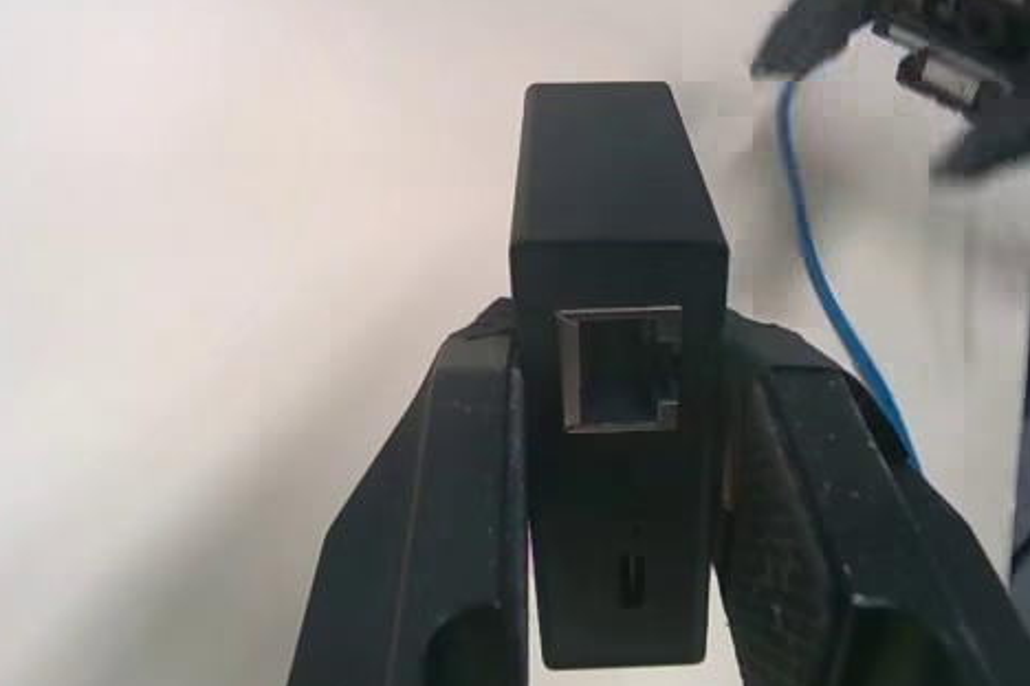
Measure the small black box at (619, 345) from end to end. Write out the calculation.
Real size ≈ 7.0 cm
Endpoints: (619, 84), (619, 665)
Apparent size = 665 - 84 = 581 px
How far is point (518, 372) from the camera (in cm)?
8.0
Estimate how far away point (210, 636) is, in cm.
16.7
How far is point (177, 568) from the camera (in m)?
0.173
